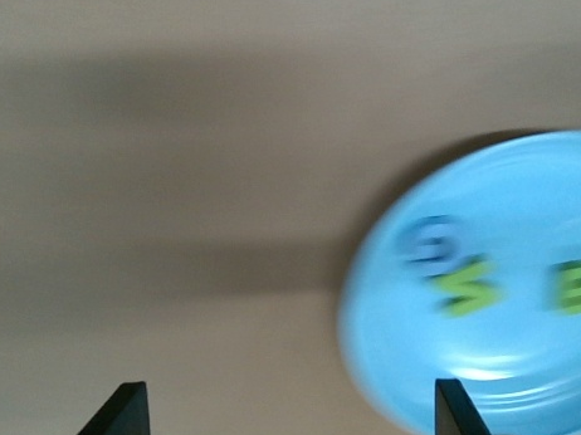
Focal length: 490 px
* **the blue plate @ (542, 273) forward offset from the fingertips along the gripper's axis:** 0.108m
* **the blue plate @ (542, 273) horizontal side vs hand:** right
